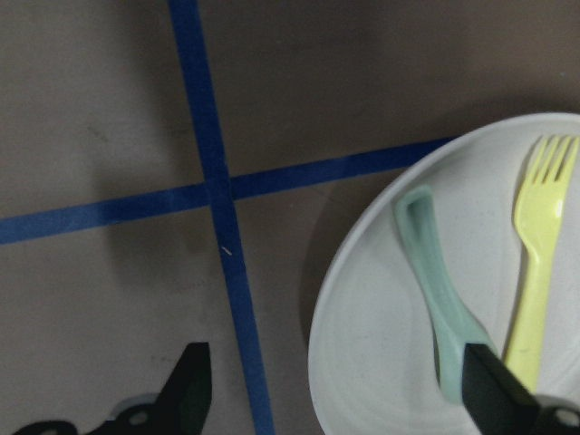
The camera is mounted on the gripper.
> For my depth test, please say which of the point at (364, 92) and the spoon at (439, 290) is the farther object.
The spoon at (439, 290).
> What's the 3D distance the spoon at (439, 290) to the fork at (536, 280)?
~5.5 cm.
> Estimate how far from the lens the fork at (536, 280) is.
~22.1 cm.
